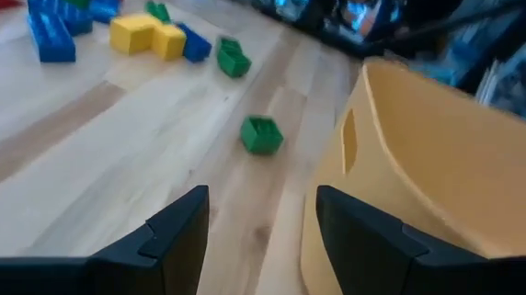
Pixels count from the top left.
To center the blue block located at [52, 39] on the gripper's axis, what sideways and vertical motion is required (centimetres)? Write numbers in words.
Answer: left nineteen centimetres, then up six centimetres
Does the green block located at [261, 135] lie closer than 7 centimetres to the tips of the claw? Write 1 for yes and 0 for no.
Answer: 0
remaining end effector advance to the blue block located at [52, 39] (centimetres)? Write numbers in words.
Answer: twenty-one centimetres
